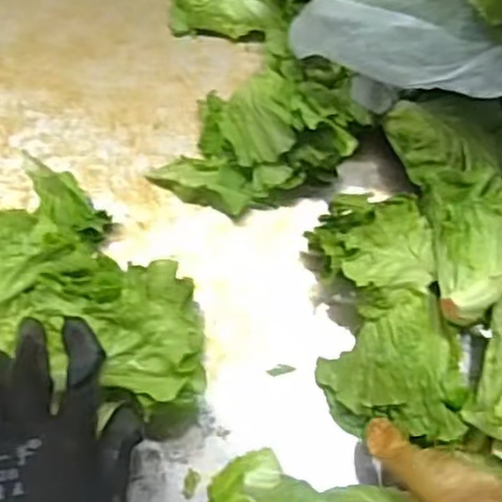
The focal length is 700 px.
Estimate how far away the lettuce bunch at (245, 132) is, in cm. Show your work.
Endpoints: (148, 177), (370, 116)
True size ≈ 17.0 cm
Apparent size = √((370 - 148)² + (177 - 116)²) = 230 px
Distance = focal length · true size / apparent size = 700 · 17.0 / 230 = 51.7 cm
